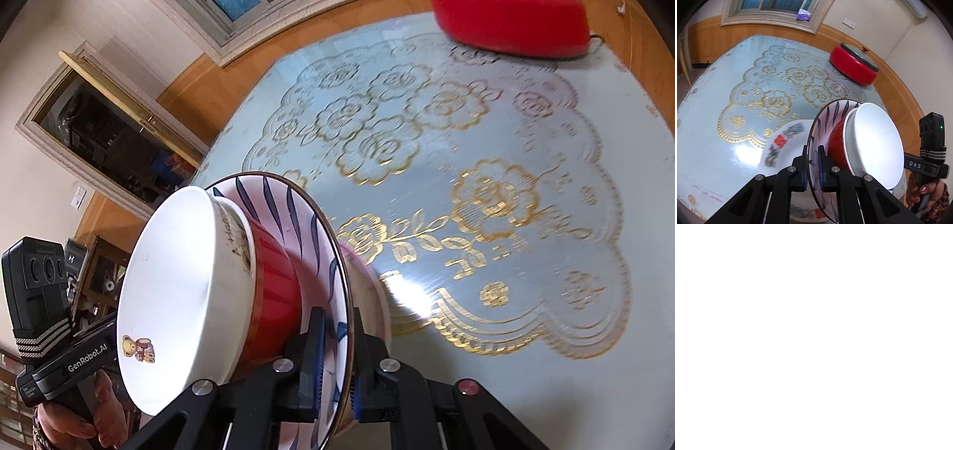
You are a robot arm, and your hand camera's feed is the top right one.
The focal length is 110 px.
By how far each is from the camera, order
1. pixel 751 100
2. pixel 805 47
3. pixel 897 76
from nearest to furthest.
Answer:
pixel 751 100, pixel 805 47, pixel 897 76

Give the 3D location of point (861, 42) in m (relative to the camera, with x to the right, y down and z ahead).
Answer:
(0.643, -1.048, 1.047)

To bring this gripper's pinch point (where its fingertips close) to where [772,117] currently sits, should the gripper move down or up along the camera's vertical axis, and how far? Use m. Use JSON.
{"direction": "up", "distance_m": 0.041}

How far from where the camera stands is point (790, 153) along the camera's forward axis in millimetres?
187

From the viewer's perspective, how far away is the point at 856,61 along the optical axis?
0.46 m

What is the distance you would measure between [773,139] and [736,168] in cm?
10.9

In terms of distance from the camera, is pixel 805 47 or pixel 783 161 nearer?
pixel 783 161

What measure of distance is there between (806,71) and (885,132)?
1.285 ft

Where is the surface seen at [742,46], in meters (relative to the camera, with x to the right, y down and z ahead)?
(-0.389, -0.402, 0.372)

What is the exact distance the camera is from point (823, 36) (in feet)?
3.35

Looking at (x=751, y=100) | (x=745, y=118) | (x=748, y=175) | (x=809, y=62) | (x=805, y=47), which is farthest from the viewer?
(x=805, y=47)

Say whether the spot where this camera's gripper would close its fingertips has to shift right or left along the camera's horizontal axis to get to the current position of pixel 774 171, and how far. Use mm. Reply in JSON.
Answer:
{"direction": "left", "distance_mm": 65}

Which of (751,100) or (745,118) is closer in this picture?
(745,118)

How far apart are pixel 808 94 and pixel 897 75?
1472mm

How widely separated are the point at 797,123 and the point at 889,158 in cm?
17.7

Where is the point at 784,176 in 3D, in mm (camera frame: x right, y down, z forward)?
(-22, 41, 66)

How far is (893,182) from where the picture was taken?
0.09m

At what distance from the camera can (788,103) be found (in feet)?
0.96

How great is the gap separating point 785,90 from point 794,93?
0.03m

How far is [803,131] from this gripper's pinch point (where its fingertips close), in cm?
8.8

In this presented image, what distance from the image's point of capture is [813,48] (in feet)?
2.10

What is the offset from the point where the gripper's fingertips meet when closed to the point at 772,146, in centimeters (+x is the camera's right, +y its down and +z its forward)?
(-7.2, 1.1, 3.7)

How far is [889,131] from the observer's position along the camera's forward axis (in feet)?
0.45

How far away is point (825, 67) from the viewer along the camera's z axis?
512mm

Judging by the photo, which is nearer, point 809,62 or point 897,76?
point 809,62

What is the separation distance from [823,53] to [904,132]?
3.881 feet

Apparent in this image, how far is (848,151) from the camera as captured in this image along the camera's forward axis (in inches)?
3.60
